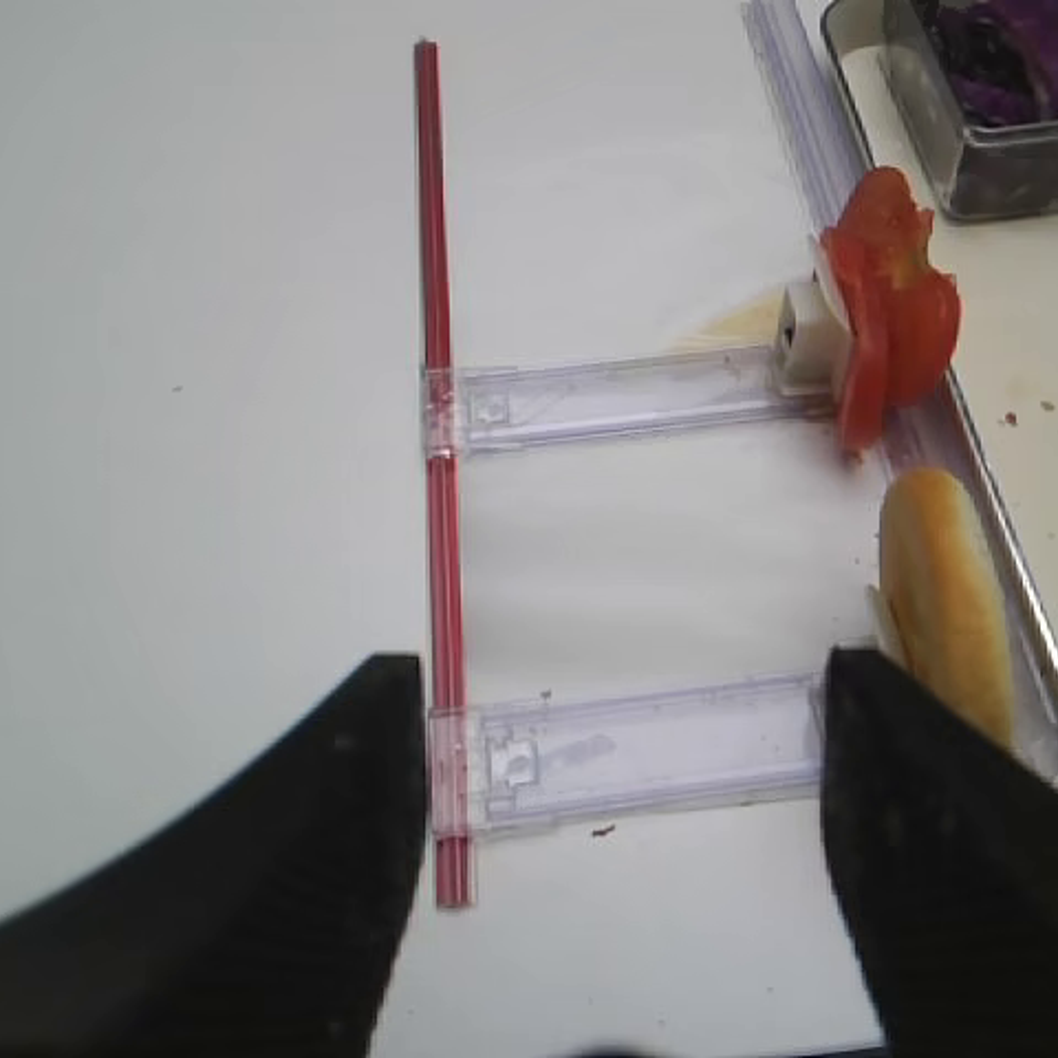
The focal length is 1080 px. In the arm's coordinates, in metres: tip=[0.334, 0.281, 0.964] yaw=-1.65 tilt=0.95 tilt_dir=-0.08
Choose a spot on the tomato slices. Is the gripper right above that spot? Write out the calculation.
Tomato slices: at (887, 318)
Going straight down, the gripper lands at: (619, 1000)
Offset right in the picture ≈ 0.092 m
Offset up in the picture ≈ 0.202 m
Picture right, in the arm's axes = (cos(yaw), sin(yaw)) = (cos(-1.65), sin(-1.65)) = (-0.079, -0.997)
Picture up, in the arm's axes = (-sin(yaw), cos(yaw)) = (0.997, -0.079)
Move = offset right * picture right + offset up * picture up = 0.092 * (-0.079, -0.997) + 0.202 * (0.997, -0.079) = (0.194, -0.108) m
Target = tip + move = (0.334, 0.281) + (0.194, -0.108) = (0.528, 0.173) m
Distance to move = sqrt(0.194^2 + (-0.108)^2) = 0.222 m
Lined up (within 0.02 m)? 0.222 >= 0.02, so no
